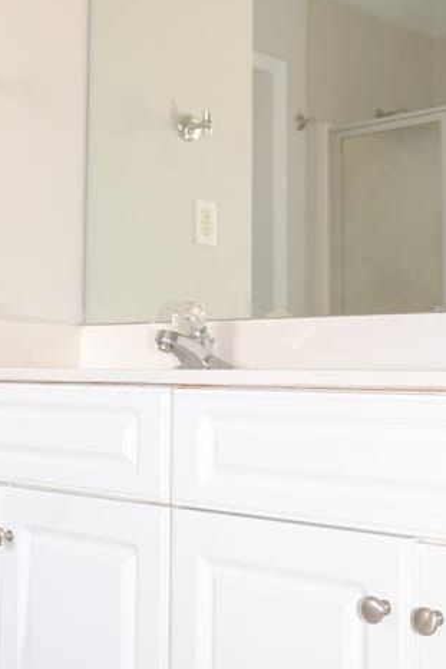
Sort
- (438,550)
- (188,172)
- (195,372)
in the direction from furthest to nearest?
1. (188,172)
2. (195,372)
3. (438,550)

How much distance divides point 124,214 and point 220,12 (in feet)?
1.60

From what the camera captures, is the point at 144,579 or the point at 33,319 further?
the point at 33,319

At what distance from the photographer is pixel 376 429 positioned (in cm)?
132

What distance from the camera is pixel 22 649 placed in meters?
1.75

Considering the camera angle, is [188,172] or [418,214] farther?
[188,172]

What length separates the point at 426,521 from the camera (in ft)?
4.17

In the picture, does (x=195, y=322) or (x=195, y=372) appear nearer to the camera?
(x=195, y=372)

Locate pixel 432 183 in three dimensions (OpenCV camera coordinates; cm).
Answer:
(35, -26, 188)

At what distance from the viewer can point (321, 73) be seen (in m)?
2.07

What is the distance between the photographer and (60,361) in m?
2.46

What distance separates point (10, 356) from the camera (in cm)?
233

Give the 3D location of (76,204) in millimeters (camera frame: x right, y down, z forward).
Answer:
(-338, -300, 2521)

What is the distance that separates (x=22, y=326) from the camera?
2365 millimetres

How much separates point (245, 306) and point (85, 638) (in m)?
0.75

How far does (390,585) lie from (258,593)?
0.21 metres

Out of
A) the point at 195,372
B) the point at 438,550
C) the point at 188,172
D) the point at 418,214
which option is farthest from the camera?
the point at 188,172

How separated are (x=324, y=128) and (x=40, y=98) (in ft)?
2.38

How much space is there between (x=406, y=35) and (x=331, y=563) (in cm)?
101

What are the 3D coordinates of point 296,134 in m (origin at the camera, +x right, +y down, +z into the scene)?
(0.14, -0.38, 2.10)

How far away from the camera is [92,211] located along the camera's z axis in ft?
8.25

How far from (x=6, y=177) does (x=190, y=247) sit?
1.44ft

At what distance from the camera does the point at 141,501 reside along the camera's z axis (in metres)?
1.59
